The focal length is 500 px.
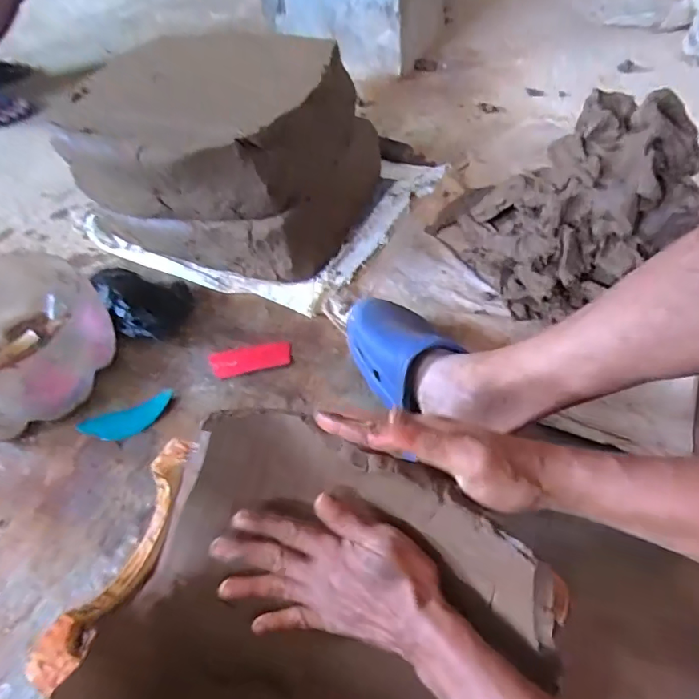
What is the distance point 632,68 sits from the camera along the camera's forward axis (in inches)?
45.70

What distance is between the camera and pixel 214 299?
778mm

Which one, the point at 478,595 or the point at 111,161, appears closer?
the point at 478,595

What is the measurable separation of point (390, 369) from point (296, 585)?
0.808ft

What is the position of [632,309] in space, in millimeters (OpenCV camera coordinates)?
(230, -33, 408)

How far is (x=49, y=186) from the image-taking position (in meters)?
1.014

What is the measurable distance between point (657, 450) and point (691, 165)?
1.091ft

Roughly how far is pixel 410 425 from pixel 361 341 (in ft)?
0.965

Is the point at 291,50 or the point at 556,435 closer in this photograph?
the point at 556,435

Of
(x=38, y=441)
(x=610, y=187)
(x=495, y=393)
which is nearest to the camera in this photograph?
(x=495, y=393)

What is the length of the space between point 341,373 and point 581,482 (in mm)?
375

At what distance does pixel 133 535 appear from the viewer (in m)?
0.549

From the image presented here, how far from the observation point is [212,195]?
2.284 feet

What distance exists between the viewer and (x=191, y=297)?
0.777 m

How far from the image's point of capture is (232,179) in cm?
67.2

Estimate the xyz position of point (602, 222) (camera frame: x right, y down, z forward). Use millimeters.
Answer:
(301, -151, 598)

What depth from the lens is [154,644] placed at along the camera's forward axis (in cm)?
38.2

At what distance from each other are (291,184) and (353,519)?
50.5 centimetres

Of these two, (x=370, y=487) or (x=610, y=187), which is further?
(x=610, y=187)

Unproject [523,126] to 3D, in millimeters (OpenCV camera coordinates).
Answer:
(361, -465, 1046)

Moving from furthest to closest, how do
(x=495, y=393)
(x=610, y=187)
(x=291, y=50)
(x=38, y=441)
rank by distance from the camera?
(x=291, y=50) → (x=38, y=441) → (x=610, y=187) → (x=495, y=393)

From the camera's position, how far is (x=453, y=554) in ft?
1.299

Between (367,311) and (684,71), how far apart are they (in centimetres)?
108.4
